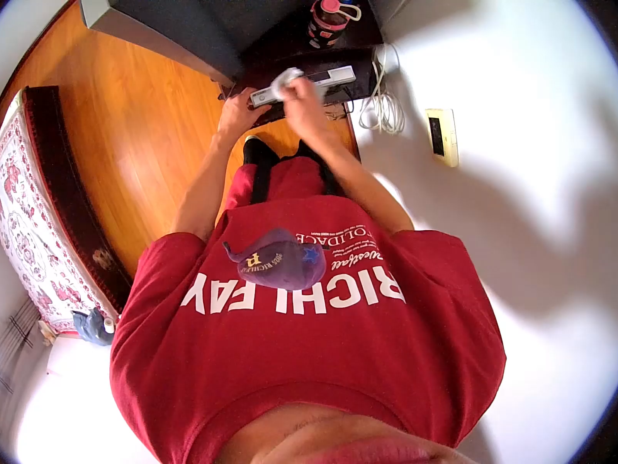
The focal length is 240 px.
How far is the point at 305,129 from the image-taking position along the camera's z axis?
1.428ft

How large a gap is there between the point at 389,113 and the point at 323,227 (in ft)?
1.905

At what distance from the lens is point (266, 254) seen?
277 mm

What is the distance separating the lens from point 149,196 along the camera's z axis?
122.9 centimetres

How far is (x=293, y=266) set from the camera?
0.276 metres

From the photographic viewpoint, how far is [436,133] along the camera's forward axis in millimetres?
465

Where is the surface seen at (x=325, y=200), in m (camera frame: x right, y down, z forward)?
(0.029, -0.055, 0.419)

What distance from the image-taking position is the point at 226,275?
0.262 meters

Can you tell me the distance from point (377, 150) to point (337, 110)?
0.425m

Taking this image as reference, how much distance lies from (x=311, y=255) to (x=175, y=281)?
6.70 inches

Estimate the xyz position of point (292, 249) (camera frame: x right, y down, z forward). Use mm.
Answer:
(-20, 22, 297)

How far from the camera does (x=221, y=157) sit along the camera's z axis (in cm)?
42.2

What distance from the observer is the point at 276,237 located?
31.1cm

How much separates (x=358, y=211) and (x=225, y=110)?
35.3 centimetres

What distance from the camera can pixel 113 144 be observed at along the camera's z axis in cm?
104.9

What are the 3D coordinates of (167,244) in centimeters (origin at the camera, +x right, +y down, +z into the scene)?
(-20.5, 2.0, 30.2)
